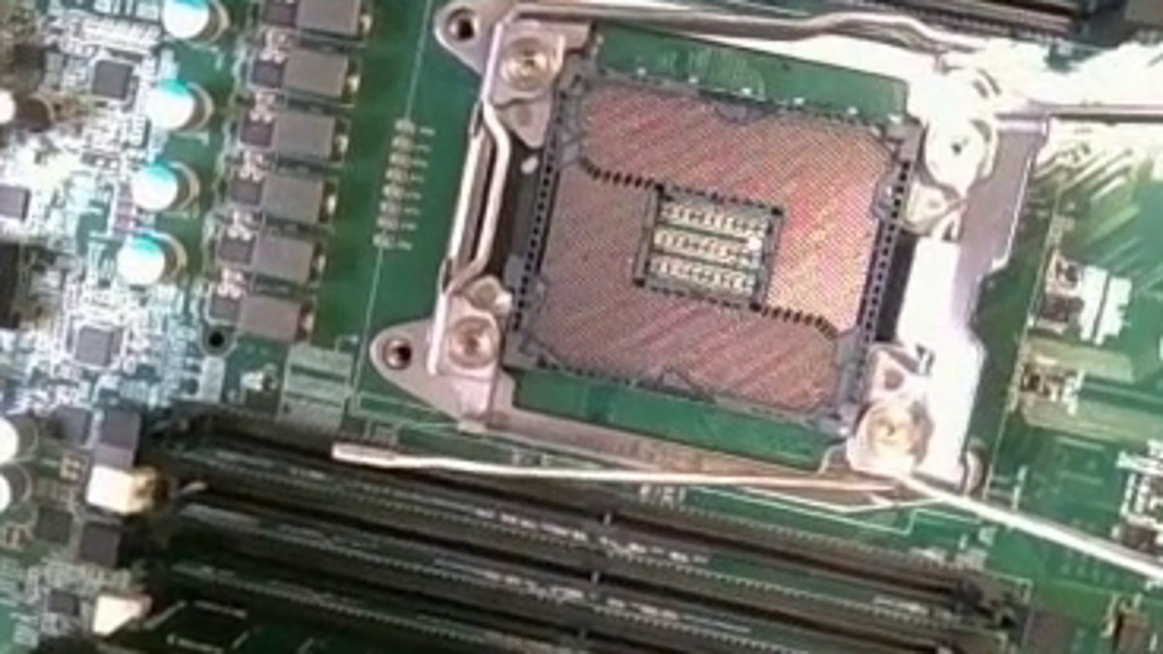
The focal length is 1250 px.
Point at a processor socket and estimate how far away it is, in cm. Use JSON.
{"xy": [715, 229], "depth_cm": 20.6}
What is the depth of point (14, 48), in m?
0.217
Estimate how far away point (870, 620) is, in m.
0.206
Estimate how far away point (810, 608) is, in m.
0.207
